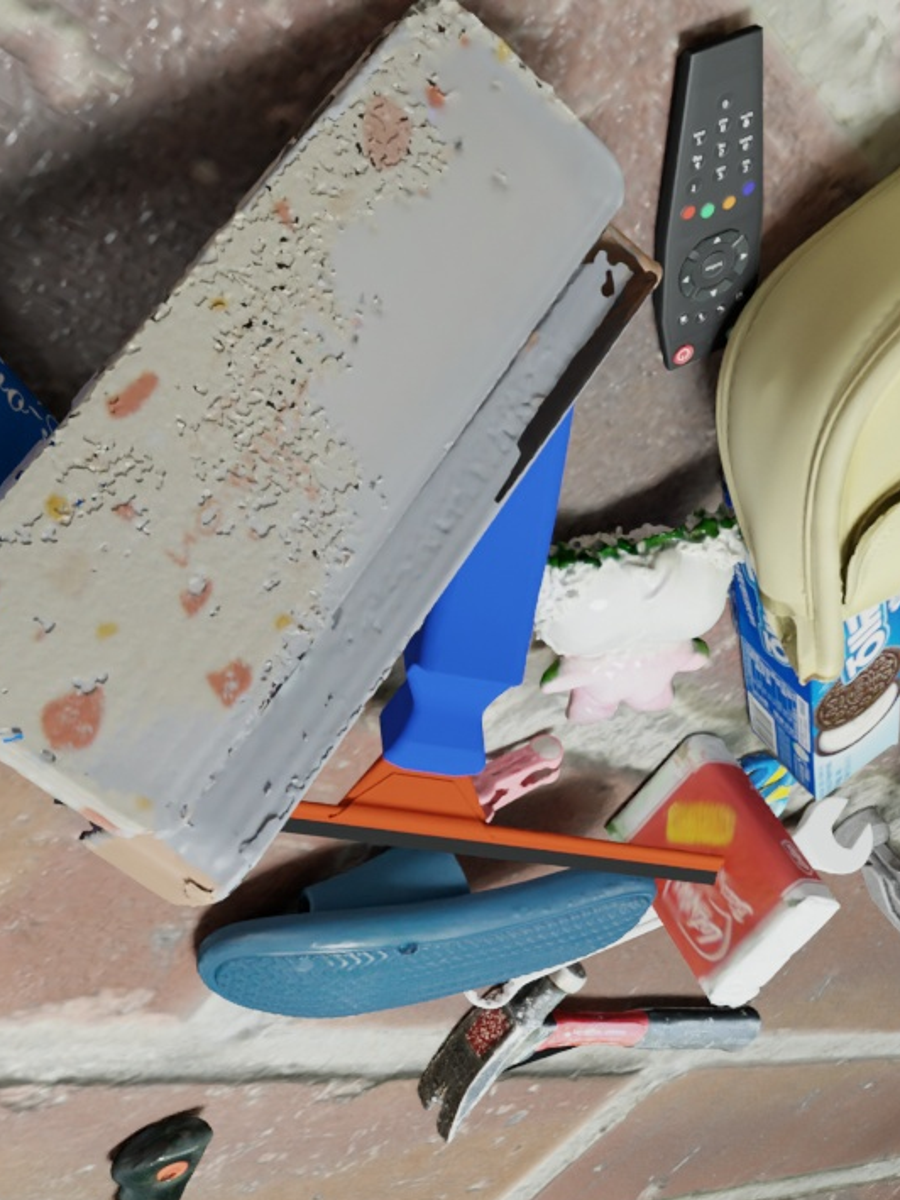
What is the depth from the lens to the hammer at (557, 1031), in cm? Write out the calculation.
Edge pixels: (426, 1107), (752, 1007)
Real span parallel to the image plane: about 21.9 cm
Span in pixels = sqrt((752 - 426)^2 + (1107 - 1007)^2) = 341 px
Focal length: about 1550 px
Distance = focal length * real span / span in pixels = 1550 * 21.9 / 341 = 99.5 cm
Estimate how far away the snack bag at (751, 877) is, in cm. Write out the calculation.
Edge pixels: (650, 775), (783, 967)
Real span parallel to the image plane: about 11.5 cm
Span in pixels = sqrt((783 - 650)^2 + (967 - 775)^2) = 234 px
Distance = focal length * real span / span in pixels = 1550 * 11.5 / 234 = 76.2 cm
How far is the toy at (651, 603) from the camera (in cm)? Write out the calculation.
Edge pixels: (646, 525), (646, 712)
Real span parallel to the image plane: about 7.5 cm
Span in pixels = 712 - 525 = 187 px
Distance = focal length * real span / span in pixels = 1550 * 7.5 / 187 = 62.2 cm
